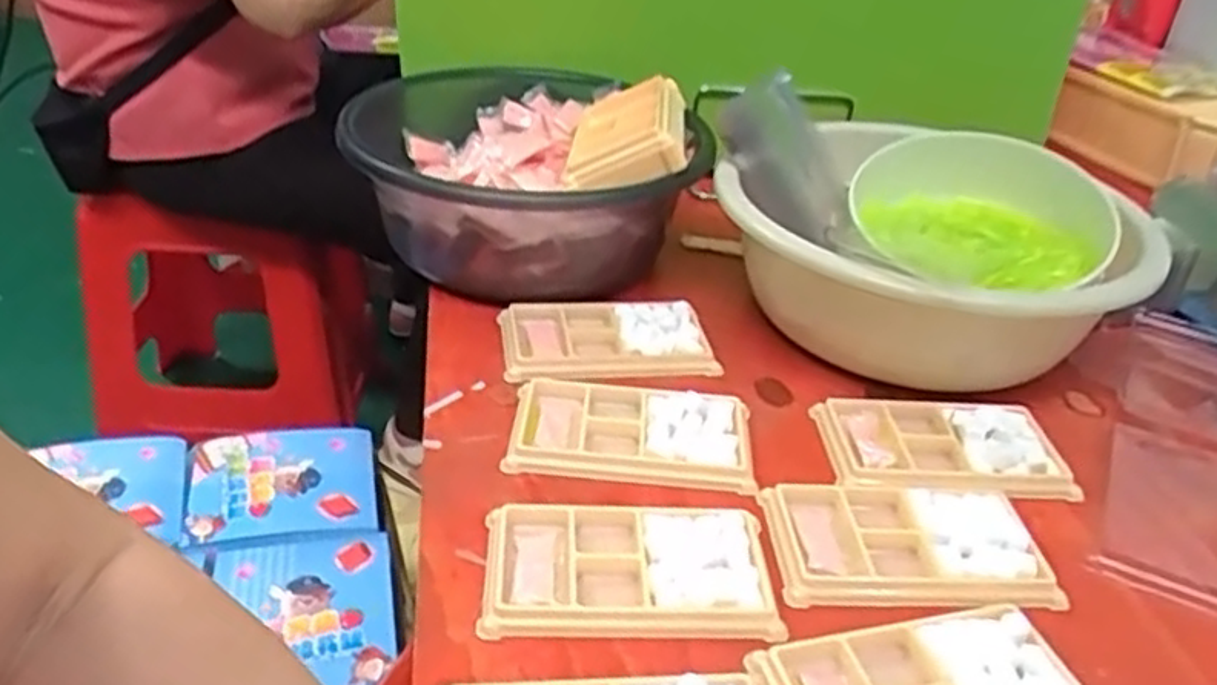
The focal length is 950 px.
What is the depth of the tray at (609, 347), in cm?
61.8
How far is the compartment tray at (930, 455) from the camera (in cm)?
54.3
